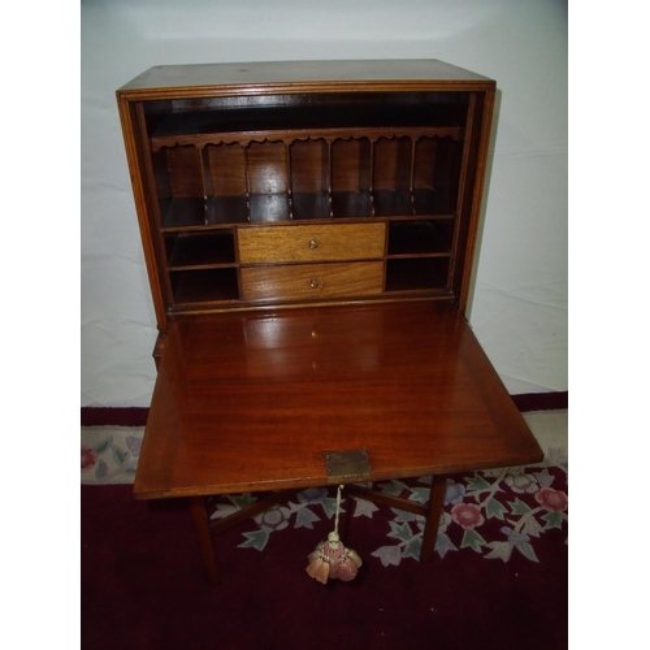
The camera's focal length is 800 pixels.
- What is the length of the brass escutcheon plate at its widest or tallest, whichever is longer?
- 2.2 in
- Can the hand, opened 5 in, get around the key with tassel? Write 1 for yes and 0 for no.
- 1
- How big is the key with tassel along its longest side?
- 5.6 in
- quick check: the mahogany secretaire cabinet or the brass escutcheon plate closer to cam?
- the brass escutcheon plate
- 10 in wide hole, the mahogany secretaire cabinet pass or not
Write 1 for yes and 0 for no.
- 0
